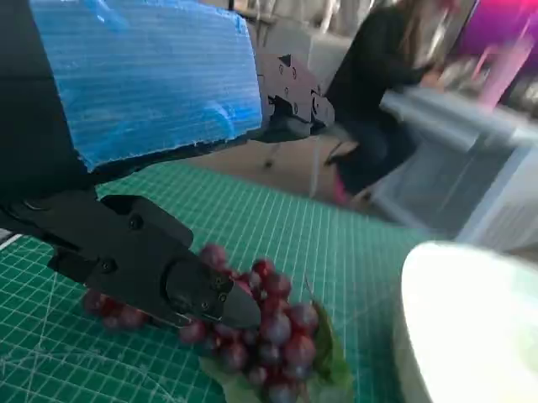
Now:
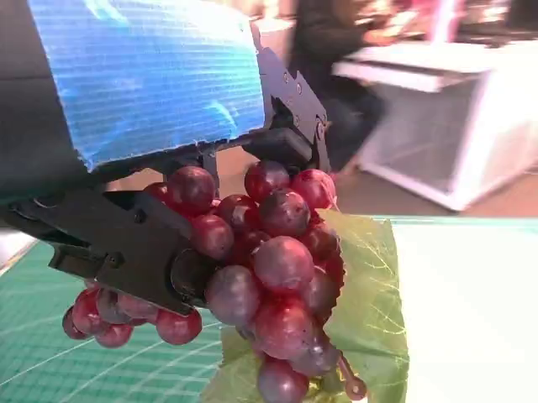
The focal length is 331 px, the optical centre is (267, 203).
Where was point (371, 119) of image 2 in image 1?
[396, 153]
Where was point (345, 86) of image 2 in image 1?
[384, 117]
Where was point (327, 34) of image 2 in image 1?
[382, 61]
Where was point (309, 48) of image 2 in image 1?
[361, 68]
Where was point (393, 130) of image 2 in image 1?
[411, 169]
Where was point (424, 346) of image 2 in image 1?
[478, 360]
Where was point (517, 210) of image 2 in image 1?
hidden
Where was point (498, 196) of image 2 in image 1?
hidden
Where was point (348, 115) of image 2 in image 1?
[376, 142]
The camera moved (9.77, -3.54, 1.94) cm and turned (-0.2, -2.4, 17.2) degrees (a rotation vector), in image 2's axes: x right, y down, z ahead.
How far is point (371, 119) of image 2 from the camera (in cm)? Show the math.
Same point in image 1: (396, 153)
Lens distortion: small
Corrected for the turn = (396, 153) rotated by (0.2, 2.4, -17.2) degrees = (391, 112)
Shift in x = 391 − 371 = 20 px
Pixels from centre = 391 − 267 = 124 px
Depth = (focal length × move right − pixels from centre × move ahead) ÷ shift = (331 × 9.77 − 124 × 1.94) ÷ 20 = (3233.87 − 240.56) ÷ 20 = 2993.31 ÷ 20 = 149.7 cm
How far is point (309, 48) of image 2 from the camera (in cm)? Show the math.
Same point in image 1: (361, 68)
Lens distortion: small
Corrected for the turn = (361, 68) rotated by (0.2, 2.4, -17.2) degrees = (331, 41)
Shift in x = 331 − 309 = 22 px
Pixels from centre = 331 − 267 = 64 px
Depth = (focal length × move right − pixels from centre × move ahead) ÷ shift = (331 × 9.77 − 64 × 1.94) ÷ 22 = (3233.87 − 124.16) ÷ 22 = 3109.71 ÷ 22 = 141.4 cm
